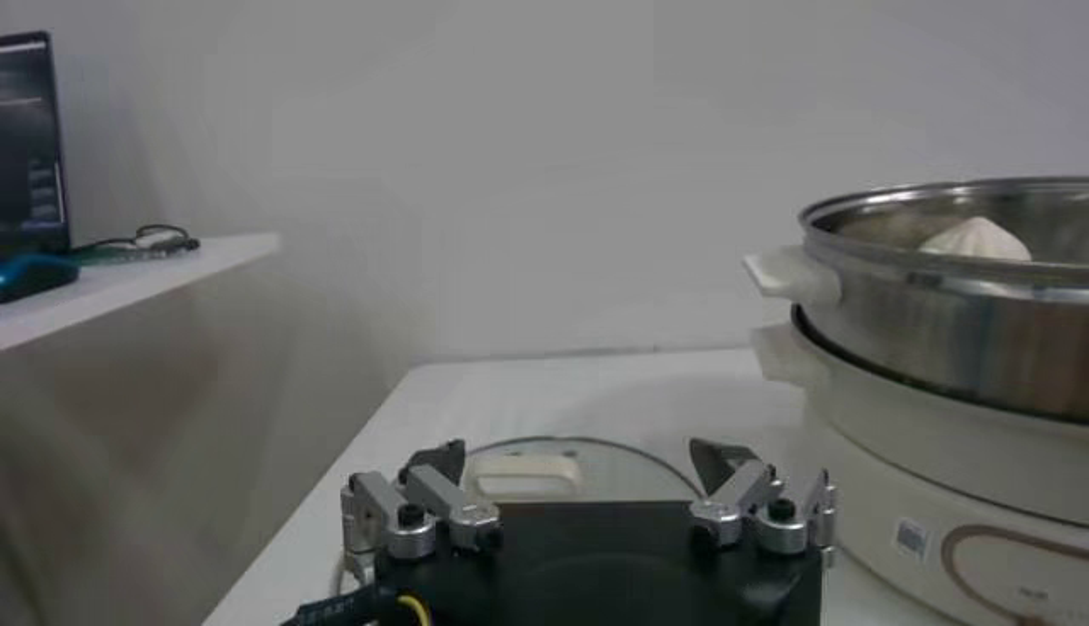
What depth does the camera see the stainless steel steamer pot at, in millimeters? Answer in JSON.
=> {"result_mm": 254}
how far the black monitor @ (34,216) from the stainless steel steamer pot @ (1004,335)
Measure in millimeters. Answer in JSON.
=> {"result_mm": 934}
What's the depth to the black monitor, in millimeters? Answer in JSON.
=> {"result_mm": 665}
